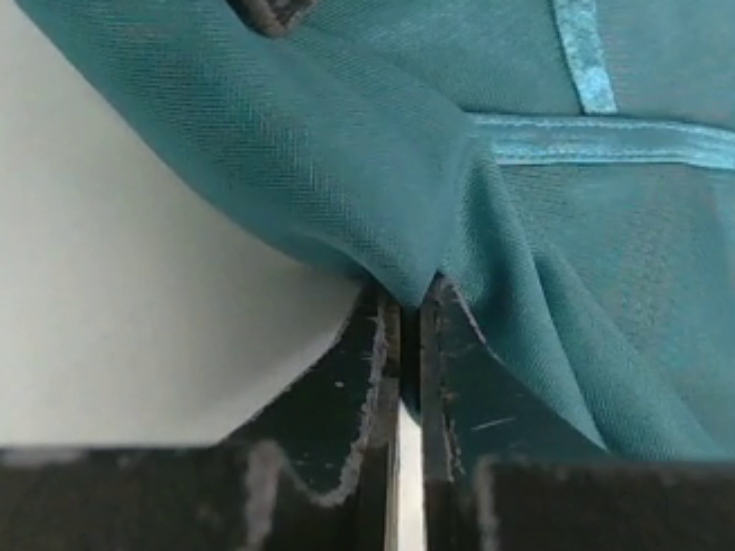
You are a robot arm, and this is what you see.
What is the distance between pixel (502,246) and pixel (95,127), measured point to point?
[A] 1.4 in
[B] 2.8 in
B

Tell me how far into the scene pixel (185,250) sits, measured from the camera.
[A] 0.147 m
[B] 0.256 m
A

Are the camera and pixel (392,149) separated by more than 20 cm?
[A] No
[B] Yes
A

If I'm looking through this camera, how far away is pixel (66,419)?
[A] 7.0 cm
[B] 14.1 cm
B

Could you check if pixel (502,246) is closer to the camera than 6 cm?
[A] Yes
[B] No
B

